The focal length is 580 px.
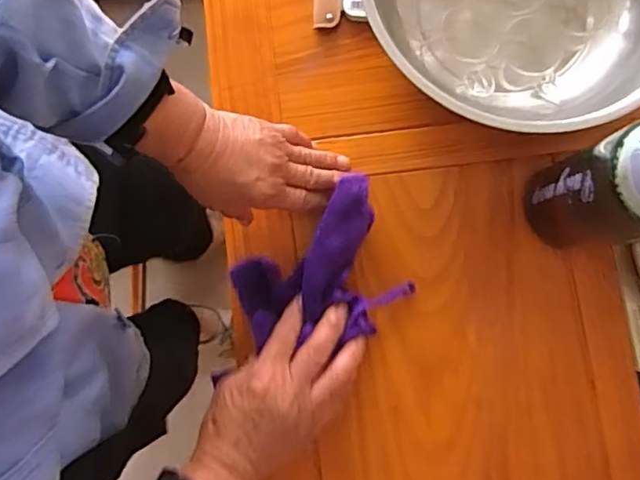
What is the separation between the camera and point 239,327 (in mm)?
513

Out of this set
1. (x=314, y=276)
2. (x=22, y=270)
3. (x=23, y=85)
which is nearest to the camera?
(x=22, y=270)

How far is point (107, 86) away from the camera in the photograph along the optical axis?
365 mm

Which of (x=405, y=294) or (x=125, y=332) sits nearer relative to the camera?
(x=125, y=332)

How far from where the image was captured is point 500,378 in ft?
1.701

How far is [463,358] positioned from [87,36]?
1.286 feet

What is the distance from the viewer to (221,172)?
448 mm

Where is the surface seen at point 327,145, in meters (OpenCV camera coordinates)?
(0.008, -0.090, 0.538)

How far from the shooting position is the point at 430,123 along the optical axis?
539 millimetres

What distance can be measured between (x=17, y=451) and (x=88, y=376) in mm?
140

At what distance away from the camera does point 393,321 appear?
20.68 inches

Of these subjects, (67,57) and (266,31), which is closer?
(67,57)

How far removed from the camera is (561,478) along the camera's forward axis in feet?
1.678

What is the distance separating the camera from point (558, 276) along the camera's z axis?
1.697 feet

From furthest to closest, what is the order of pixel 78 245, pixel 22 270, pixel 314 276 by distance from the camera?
pixel 314 276 > pixel 78 245 > pixel 22 270

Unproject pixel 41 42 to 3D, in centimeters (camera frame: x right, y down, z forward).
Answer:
(-16.6, -11.9, 34.2)

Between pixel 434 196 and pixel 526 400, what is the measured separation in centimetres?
19.1

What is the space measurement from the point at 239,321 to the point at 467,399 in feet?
0.681

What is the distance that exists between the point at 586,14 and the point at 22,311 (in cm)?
53.8

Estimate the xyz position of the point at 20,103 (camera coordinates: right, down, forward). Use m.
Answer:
(-0.186, -0.087, 0.362)

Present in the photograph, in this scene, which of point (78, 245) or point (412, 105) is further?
point (412, 105)

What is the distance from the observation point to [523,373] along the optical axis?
51.6 cm

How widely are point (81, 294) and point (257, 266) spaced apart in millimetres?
151
